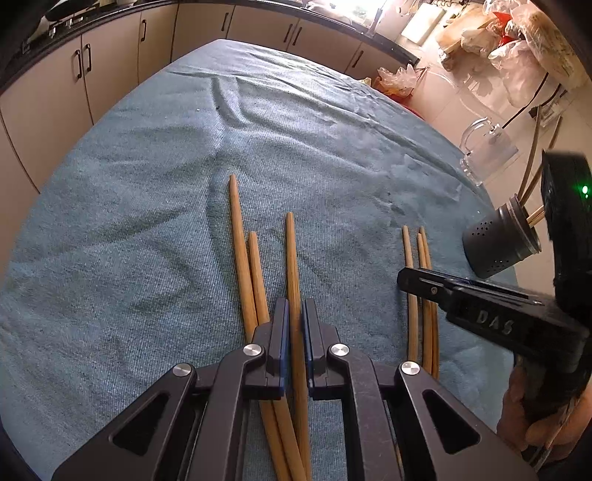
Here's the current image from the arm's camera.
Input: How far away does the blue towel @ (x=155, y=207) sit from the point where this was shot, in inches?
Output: 4.9
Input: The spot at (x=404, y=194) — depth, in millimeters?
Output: 225
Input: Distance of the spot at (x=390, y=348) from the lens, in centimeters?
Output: 14.0
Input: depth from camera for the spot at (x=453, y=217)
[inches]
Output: 10.2
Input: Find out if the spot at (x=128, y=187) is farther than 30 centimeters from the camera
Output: No.
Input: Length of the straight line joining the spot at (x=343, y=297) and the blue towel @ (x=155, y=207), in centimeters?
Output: 13.6
